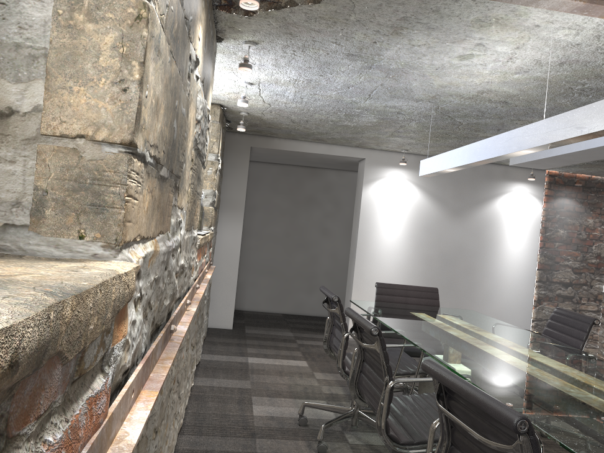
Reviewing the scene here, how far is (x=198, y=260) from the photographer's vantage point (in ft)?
9.99

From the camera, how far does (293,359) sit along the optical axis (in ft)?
16.1

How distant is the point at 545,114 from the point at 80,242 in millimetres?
3683

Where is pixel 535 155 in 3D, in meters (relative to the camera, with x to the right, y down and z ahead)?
(2.14, -0.65, 5.03)

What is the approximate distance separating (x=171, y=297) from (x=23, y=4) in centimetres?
107

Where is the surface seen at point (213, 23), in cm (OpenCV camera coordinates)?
(-42, -96, 260)

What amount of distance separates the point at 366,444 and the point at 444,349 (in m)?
1.02

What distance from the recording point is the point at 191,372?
363cm

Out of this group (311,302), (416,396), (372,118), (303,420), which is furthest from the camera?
(311,302)

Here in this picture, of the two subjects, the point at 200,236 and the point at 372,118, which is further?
the point at 372,118

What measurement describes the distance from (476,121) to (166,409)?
3290 millimetres

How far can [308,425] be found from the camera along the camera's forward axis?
330 centimetres

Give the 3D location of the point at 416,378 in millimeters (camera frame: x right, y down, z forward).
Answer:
(419, 559, 2015)

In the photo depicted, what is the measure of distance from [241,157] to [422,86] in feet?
9.54

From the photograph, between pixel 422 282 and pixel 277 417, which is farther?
pixel 422 282

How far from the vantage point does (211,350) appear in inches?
196

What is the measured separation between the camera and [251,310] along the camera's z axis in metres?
7.42

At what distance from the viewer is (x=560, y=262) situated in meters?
5.99

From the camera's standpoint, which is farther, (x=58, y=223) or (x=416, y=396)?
(x=416, y=396)

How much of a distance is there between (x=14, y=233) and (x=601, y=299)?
5.52 metres

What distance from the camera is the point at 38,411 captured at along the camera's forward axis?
571mm

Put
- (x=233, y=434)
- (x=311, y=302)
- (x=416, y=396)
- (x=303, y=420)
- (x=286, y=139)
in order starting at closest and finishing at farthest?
(x=416, y=396) < (x=233, y=434) < (x=303, y=420) < (x=286, y=139) < (x=311, y=302)

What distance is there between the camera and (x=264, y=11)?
2540mm
